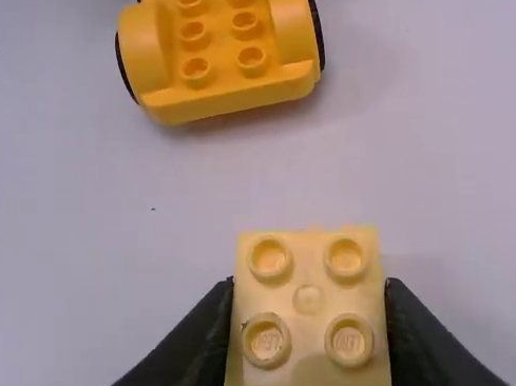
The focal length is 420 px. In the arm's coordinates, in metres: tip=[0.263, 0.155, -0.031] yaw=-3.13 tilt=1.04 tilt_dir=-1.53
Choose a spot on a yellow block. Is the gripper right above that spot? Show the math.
Yellow block: at (307, 298)
Spot straight below the gripper: (311, 303)
Offset right in the picture: about 0.000 m
Offset up in the picture: about -0.002 m
Picture right, in the arm's axes = (cos(yaw), sin(yaw)) = (cos(-3.13), sin(-3.13)) = (-1.000, -0.012)
Picture up, in the arm's axes = (-sin(yaw), cos(yaw)) = (0.012, -1.000)
Move = offset right * picture right + offset up * picture up = 0.000 * (-1.000, -0.012) + (-0.002) * (0.012, -1.000) = (0.000, 0.002) m
New position = tip + move = (0.263, 0.155) + (0.000, 0.002) = (0.263, 0.157) m
Length of the move = sqrt(0.000^2 + 0.002^2) = 0.002 m
Lined up (within 0.02 m)? 0.002 < 0.02, so yes
